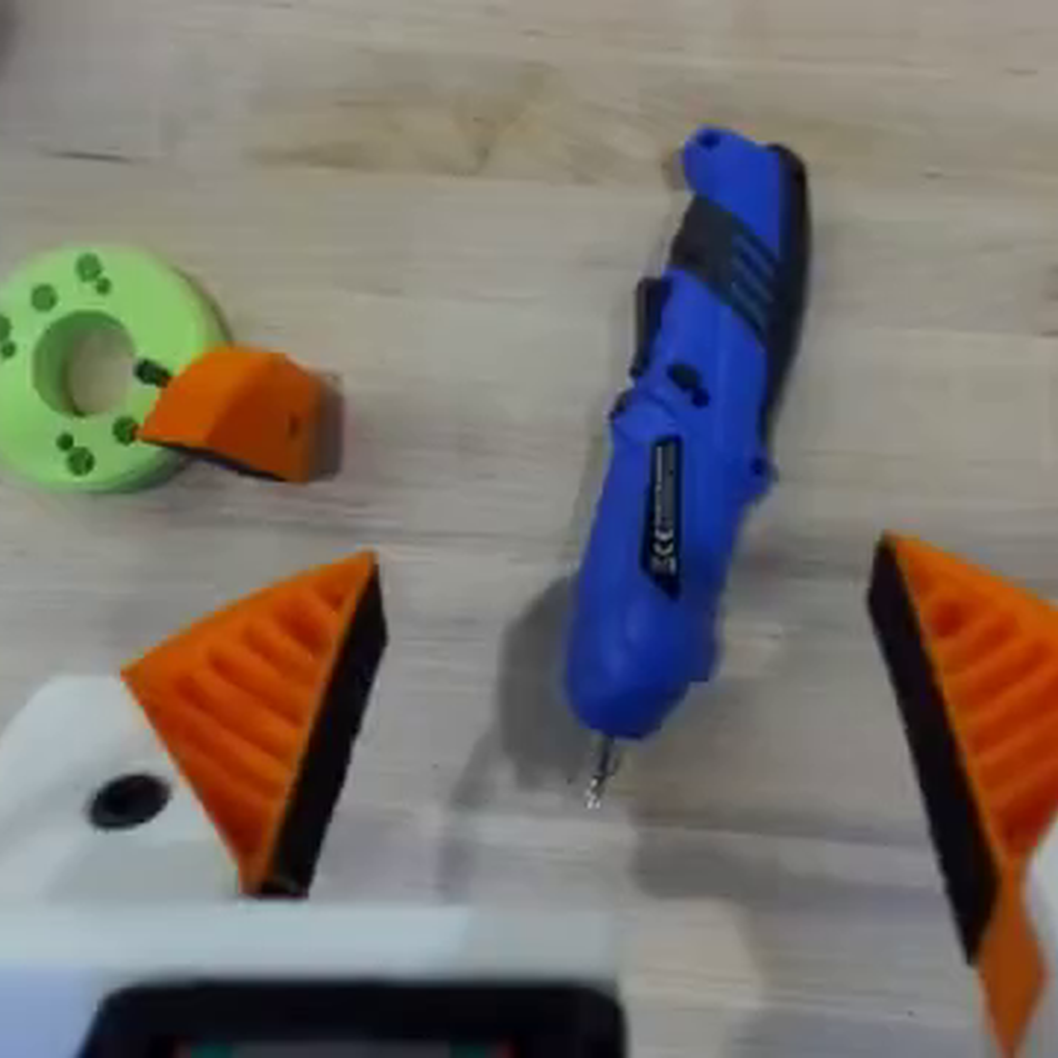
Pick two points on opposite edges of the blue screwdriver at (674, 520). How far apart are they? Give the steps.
Actual size ≈ 20.0 cm
Edges: (628, 739), (755, 144)
Size in pixels = √((755 - 628)² + (739 - 144)²) = 608 px
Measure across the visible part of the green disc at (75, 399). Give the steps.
Actual size ≈ 8.9 cm
Edges: (45, 486), (128, 247)
Size in pixels = √((128 - 45)² + (486 - 247)²) = 253 px
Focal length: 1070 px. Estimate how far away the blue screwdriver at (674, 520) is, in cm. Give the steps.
Depth = focal length · actual size / size in pixels = 1070 · 20.0 / 608 = 35.2 cm
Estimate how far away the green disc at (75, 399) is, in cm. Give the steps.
Depth = focal length · actual size / size in pixels = 1070 · 8.9 / 253 = 37.6 cm
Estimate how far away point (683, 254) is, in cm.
35.8
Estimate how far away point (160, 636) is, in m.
0.387
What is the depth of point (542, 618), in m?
0.381
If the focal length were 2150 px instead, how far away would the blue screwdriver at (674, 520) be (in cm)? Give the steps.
Depth = focal length · actual size / size in pixels = 2150 · 20.0 / 608 = 70.7 cm
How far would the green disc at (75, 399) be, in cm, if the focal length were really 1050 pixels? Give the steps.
Depth = focal length · actual size / size in pixels = 1050 · 8.9 / 253 = 36.9 cm
